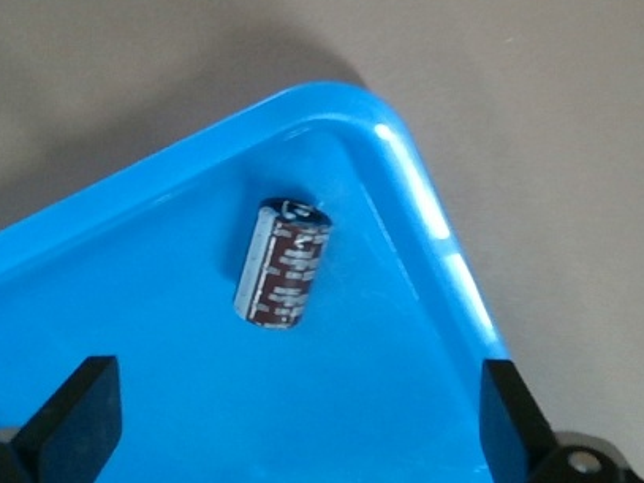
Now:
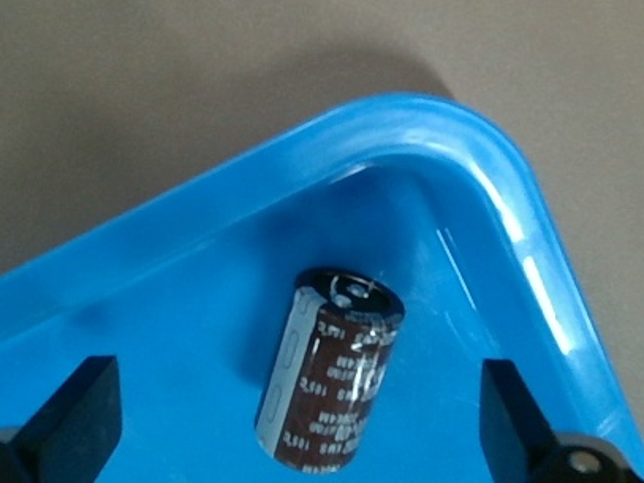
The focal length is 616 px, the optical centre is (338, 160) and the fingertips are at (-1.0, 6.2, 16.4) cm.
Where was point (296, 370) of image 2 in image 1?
[260, 260]
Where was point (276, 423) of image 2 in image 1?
[247, 296]
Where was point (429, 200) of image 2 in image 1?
[350, 154]
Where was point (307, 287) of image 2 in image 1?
[267, 207]
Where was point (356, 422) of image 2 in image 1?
[300, 295]
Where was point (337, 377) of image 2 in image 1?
[286, 263]
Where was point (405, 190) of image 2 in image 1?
[333, 145]
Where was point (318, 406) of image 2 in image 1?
[274, 282]
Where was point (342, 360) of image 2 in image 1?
[289, 251]
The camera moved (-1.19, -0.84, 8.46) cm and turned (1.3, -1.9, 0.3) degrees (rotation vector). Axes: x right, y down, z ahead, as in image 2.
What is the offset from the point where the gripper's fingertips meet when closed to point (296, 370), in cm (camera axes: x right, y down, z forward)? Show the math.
Same point in image 1: (260, 260)
Lens distortion: small
Corrected for the turn = (260, 260) rotated by (-1.3, 1.9, -0.3) degrees = (281, 274)
Parallax in y = 274 - 370 = -96 px
Pixels from centre = 274 - 160 = 114 px
Depth = (focal length * move down - pixels from centre * move ahead) / parallax = (616 * (-0.84) - 114 * 8.46) / (-96) = (-517.44 - 964.44) / (-96) = -1481.88 / (-96) = 15.4 cm
Right of the camera = (x - centre x) * depth / focal length = (296 - 338) * 15.4 / 616 = -1.1 cm
Down from the camera = (y - centre y) * depth / focal length = (370 - 160) * 15.4 / 616 = 5.2 cm
From the fingertips = (right, down, depth) - fingertips = (-1.1, 5.2, 15.4) - (-1.0, 6.2, 16.4) = (-0.1, -1.0, -1.0) cm
Is that point where the fingertips would close? maybe
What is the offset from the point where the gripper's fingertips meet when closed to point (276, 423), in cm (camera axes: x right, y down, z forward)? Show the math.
Same point in image 1: (247, 296)
Lens distortion: small
Corrected for the turn = (247, 296) rotated by (-1.3, 1.9, -0.3) degrees = (268, 311)
Parallax in y = 311 - 423 = -112 px
Pixels from centre = 311 - 160 = 151 px
Depth = (focal length * move down - pixels from centre * move ahead) / parallax = (616 * (-0.84) - 151 * 8.46) / (-112) = (-517.44 - 1277.46) / (-112) = -1794.9 / (-112) = 16.0 cm
Right of the camera = (x - centre x) * depth / focal length = (276 - 338) * 16.0 / 616 = -1.6 cm
Down from the camera = (y - centre y) * depth / focal length = (423 - 160) * 16.0 / 616 = 6.8 cm
From the fingertips = (right, down, depth) - fingertips = (-1.6, 6.8, 16.0) - (-1.0, 6.2, 16.4) = (-0.6, 0.6, -0.4) cm
Is that point where the fingertips would close? yes
